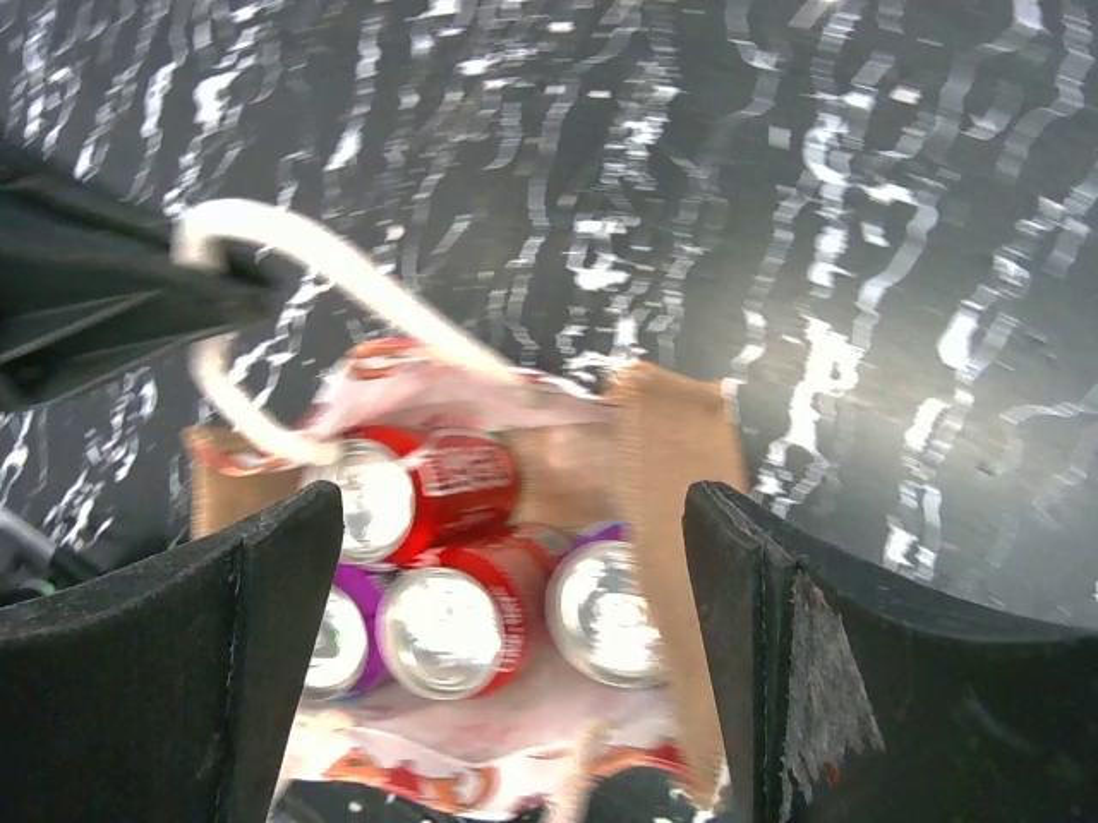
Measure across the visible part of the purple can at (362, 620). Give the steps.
Real span ~ 5.3 cm
Edges: (342, 696), (375, 575)
Span in pixels = sqrt((375 - 342)**2 + (696 - 575)**2) = 125 px
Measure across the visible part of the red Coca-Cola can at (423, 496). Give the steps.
Real span ~ 5.5 cm
Edges: (395, 427), (442, 543)
Span in pixels = sqrt((442 - 395)**2 + (543 - 427)**2) = 125 px
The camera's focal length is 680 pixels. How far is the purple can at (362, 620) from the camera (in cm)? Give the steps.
Distance = focal length * real span / span in pixels = 680 * 5.3 / 125 = 28.8 cm
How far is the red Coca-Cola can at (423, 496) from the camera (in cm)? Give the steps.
Distance = focal length * real span / span in pixels = 680 * 5.5 / 125 = 29.9 cm
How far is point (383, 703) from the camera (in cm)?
29.8
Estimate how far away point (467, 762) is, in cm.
26.0
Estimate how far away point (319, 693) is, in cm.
29.2
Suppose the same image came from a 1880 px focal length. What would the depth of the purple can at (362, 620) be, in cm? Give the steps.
Distance = focal length * real span / span in pixels = 1880 * 5.3 / 125 = 79.7 cm
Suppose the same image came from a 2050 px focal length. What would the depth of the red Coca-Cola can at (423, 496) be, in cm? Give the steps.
Distance = focal length * real span / span in pixels = 2050 * 5.5 / 125 = 90.2 cm
